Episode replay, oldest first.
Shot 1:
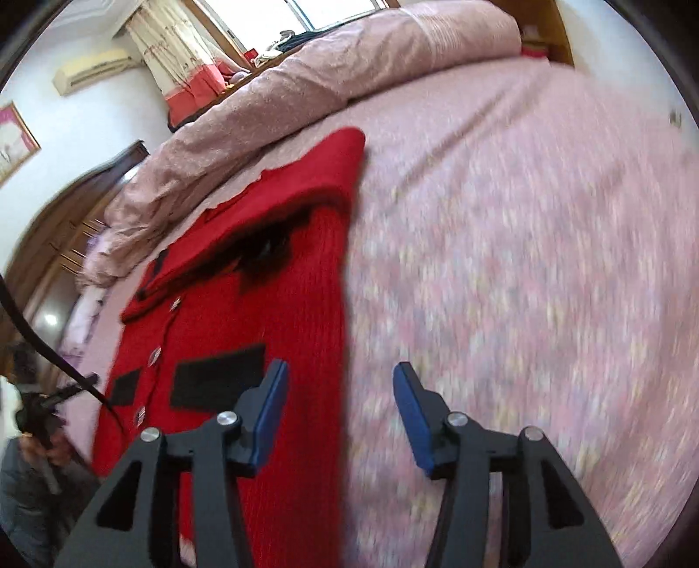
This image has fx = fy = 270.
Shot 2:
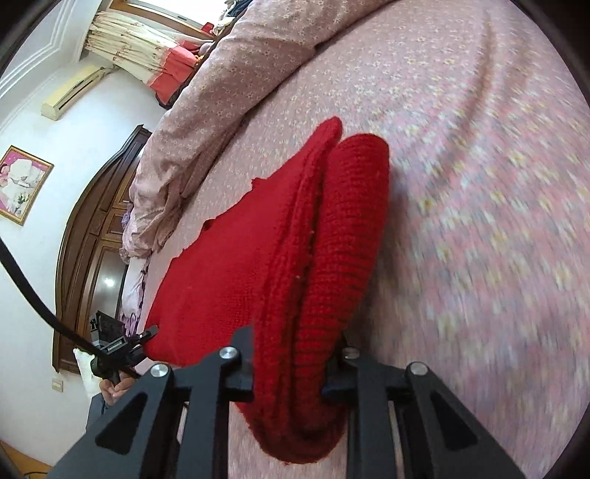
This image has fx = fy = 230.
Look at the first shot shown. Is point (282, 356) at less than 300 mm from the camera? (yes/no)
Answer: Yes.
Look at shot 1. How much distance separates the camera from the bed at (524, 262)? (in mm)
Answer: 113
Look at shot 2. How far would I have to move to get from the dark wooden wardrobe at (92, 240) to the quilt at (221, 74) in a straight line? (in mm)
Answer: 1507
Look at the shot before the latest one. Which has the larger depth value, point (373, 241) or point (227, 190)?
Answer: point (227, 190)
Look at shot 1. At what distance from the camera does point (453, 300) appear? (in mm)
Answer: 126
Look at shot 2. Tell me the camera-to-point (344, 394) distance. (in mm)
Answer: 67
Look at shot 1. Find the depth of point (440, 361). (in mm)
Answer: 113
